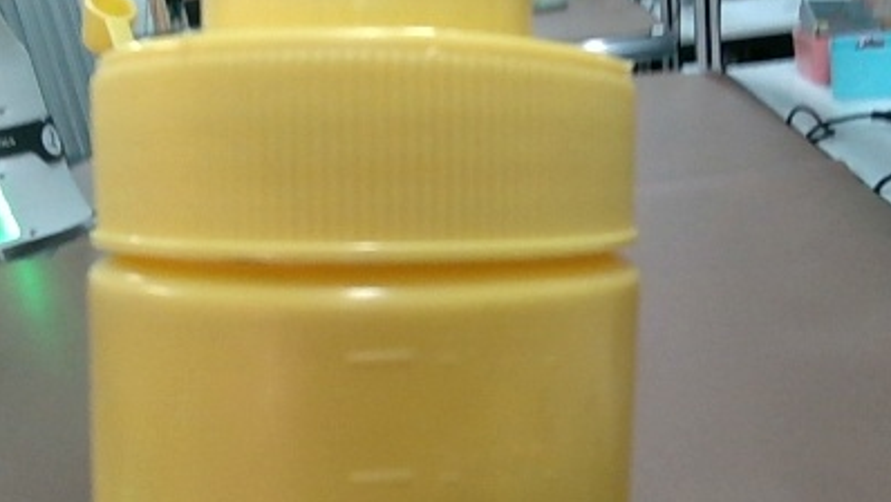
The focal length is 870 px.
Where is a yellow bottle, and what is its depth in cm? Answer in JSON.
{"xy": [361, 388], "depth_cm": 7.6}
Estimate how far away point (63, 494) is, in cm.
52.7
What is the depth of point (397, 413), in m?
0.076
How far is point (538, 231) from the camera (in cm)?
8.2
